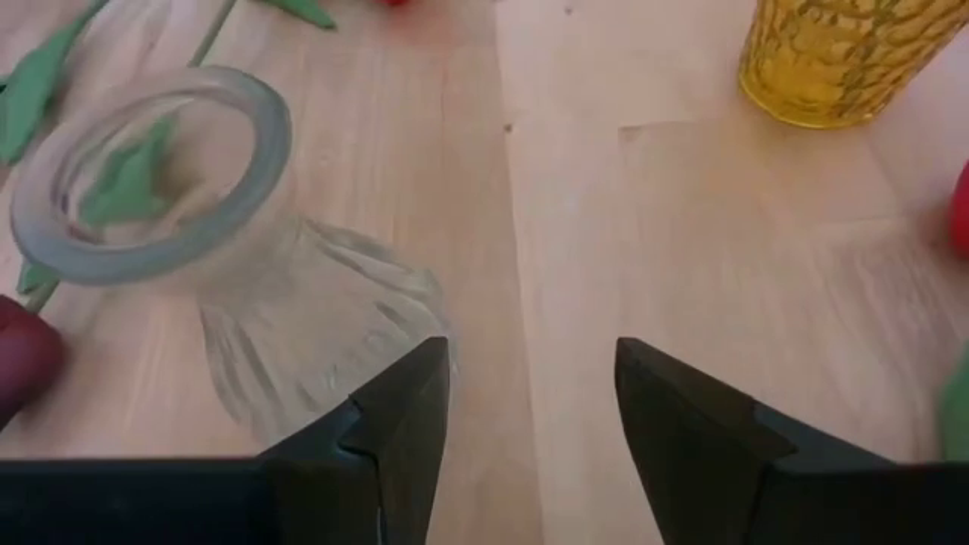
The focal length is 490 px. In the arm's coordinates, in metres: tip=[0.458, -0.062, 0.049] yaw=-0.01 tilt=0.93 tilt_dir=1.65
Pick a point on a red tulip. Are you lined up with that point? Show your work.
Red tulip: pixel (32, 342)
Going straight down, the gripper lands at: (540, 419)
Error right in the picture ≈ -0.169 m
Error up in the picture ≈ 0.024 m
Picture right, in the arm's axes = (cos(yaw), sin(yaw)) = (cos(-0.01), sin(-0.01)) = (1.000, -0.010)
Picture up, in the arm's axes = (-sin(yaw), cos(yaw)) = (0.010, 1.000)
Move = error right × picture right + error up × picture up = -0.169 × (1.000, -0.010) + 0.024 × (0.010, 1.000) = (-0.169, 0.026) m
Goal = tip + move = (0.458, -0.062) + (-0.169, 0.026) = (0.289, -0.036) m
Length of the move = √((-0.169)² + 0.026²) = 0.171 m
Lined up (within 0.02 m)? 0.171 ≥ 0.02, so no
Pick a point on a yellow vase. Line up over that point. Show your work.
Yellow vase: pixel (836, 52)
Going straight down, the gripper lands at: (540, 419)
Error right in the picture ≈ 0.109 m
Error up in the picture ≈ 0.113 m
Picture right, in the arm's axes = (cos(yaw), sin(yaw)) = (cos(-0.01), sin(-0.01)) = (1.000, -0.010)
Picture up, in the arm's axes = (-sin(yaw), cos(yaw)) = (0.010, 1.000)
Move = error right × picture right + error up × picture up = 0.109 × (1.000, -0.010) + 0.113 × (0.010, 1.000) = (0.110, 0.112) m
Goal = tip + move = (0.458, -0.062) + (0.110, 0.112) = (0.568, 0.050) m
Length of the move = √(0.110² + 0.112²) = 0.157 m
Lined up before the move (within 0.02 m)? 0.157 ≥ 0.02, so no
